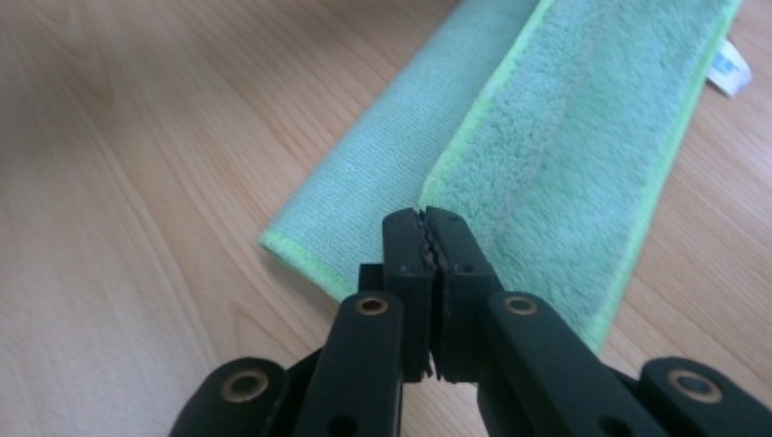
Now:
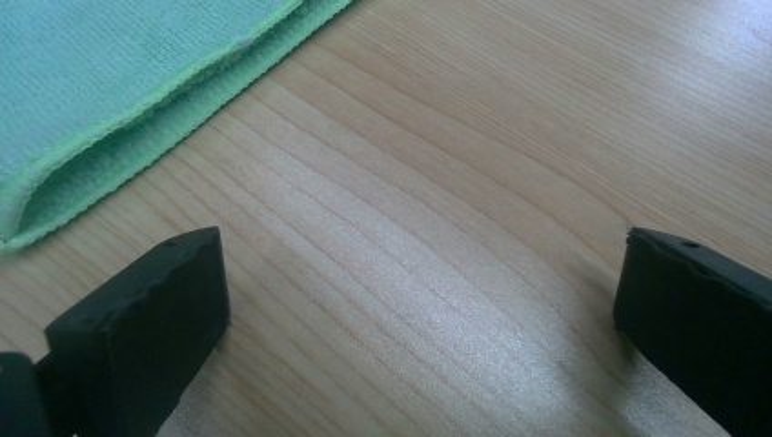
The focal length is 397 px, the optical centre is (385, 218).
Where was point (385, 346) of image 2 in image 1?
out of view
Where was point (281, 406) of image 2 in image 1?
out of view
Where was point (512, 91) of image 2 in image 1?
[702, 275]
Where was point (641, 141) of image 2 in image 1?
out of view
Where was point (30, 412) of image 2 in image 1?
on the gripper
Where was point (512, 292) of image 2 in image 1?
out of view
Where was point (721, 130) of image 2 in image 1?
out of view
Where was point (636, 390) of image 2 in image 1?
out of view
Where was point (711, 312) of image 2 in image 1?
on the gripper
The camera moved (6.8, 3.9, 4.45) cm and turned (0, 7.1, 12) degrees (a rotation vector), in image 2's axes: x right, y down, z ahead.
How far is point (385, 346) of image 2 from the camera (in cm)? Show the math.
Same point in image 1: out of view, so can't triangulate
Estimated depth ≈ 9.3 cm
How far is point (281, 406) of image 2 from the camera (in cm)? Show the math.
Same point in image 1: out of view, so can't triangulate
Estimated depth ≈ 8.8 cm
